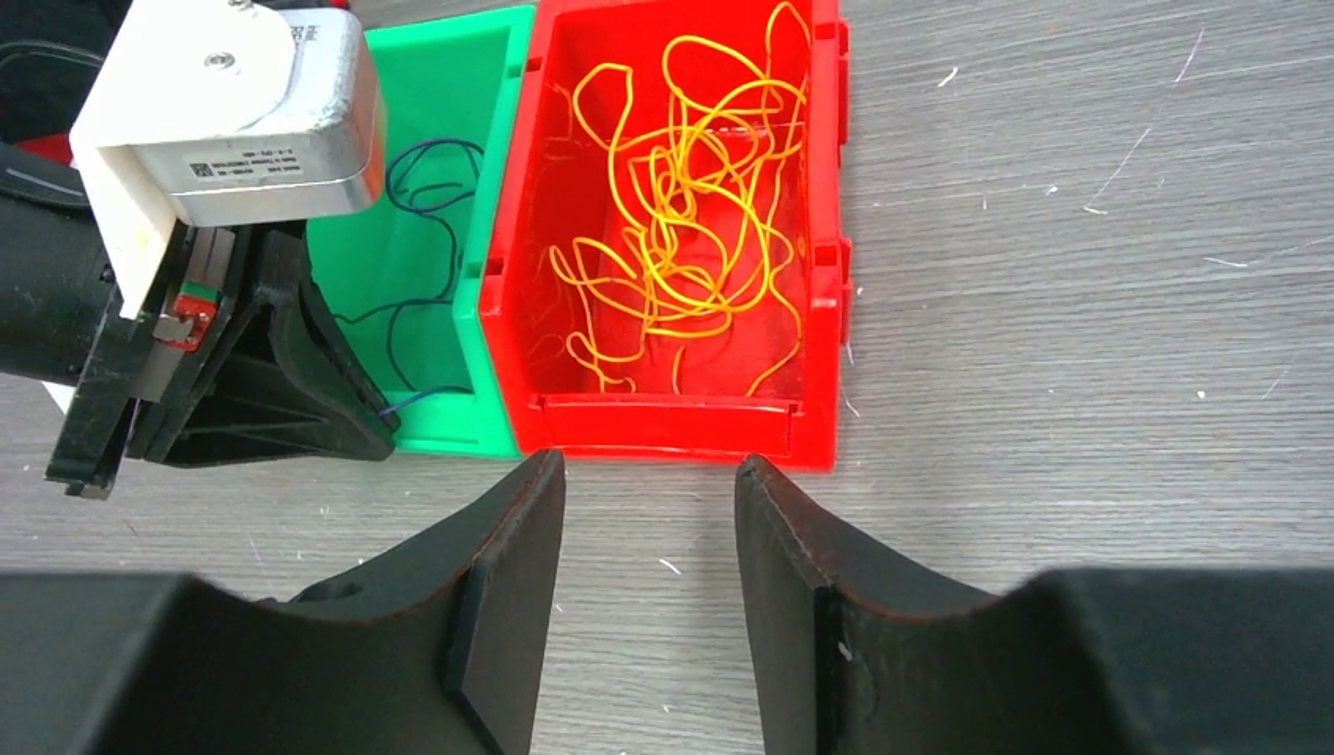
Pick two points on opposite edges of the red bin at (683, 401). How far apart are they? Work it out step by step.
Physical size ≈ 12.1 cm
Opposite edges: (496, 216), (842, 236)
Size in the image = sqrt((842 - 496)^2 + (236 - 216)^2) = 347 px
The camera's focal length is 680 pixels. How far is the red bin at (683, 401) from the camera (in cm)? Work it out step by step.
Distance = focal length * physical size / size in the image = 680 * 12.1 / 347 = 23.7 cm
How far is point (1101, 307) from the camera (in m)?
0.26
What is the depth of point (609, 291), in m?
0.31
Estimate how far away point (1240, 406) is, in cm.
23.4
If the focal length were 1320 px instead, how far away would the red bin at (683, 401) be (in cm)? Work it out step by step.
Distance = focal length * physical size / size in the image = 1320 * 12.1 / 347 = 46.0 cm
